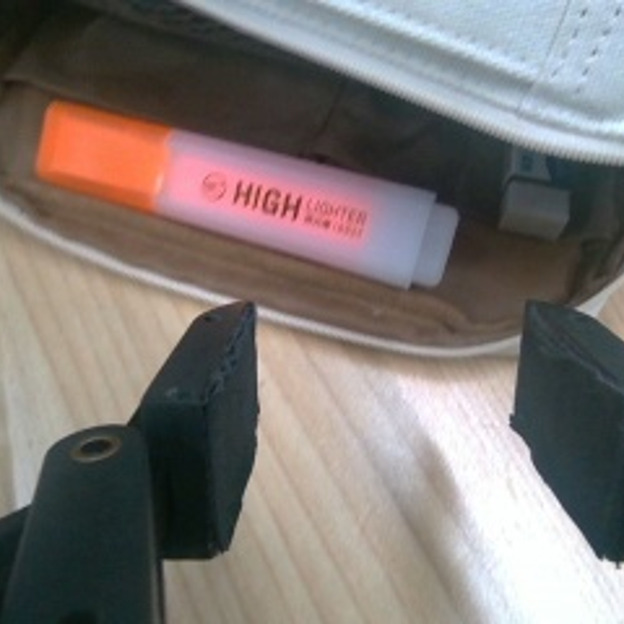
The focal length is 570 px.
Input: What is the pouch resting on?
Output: A light wooden surface.
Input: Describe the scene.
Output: An open, pale zippered pouch with a brown lining lies on a light wooden surface. Inside it are a highlighter with an orange cap and a whitish block-shaped item that looks like an eraser. Two dark gripper jaws are visible in the lower part of the view.
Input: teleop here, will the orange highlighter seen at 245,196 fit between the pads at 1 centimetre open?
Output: No.
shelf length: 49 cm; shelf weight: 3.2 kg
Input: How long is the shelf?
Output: 49 cm
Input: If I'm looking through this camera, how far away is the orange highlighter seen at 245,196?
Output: Maybe 15.0 centimetres.
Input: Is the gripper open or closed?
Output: It's open.
